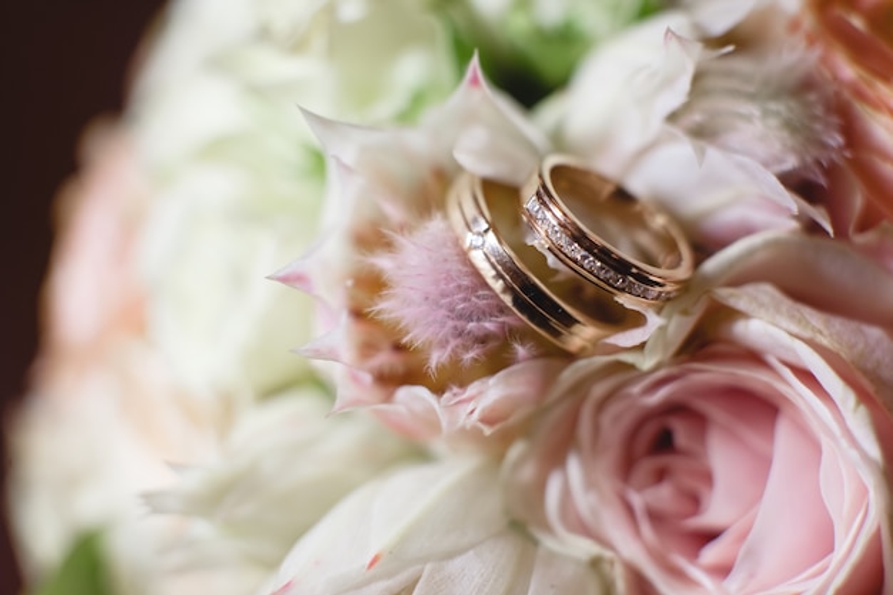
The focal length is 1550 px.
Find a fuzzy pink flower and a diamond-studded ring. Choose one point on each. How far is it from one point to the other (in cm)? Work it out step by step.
Fuzzy pink flower: pixel (420, 271), depth ≈ 14.5 cm
Diamond-studded ring: pixel (528, 270), depth ≈ 14.4 cm
Difference in the image plane ≈ 1.0 cm
Depth difference = 14.5 − 14.4 = 0.1 cm
Total distance = √(difference in the image plane² + depth difference²) = √(1.0² + 0.1²) = 1.0 cm
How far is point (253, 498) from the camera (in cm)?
16.5
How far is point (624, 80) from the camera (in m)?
0.16
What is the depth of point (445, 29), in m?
0.17
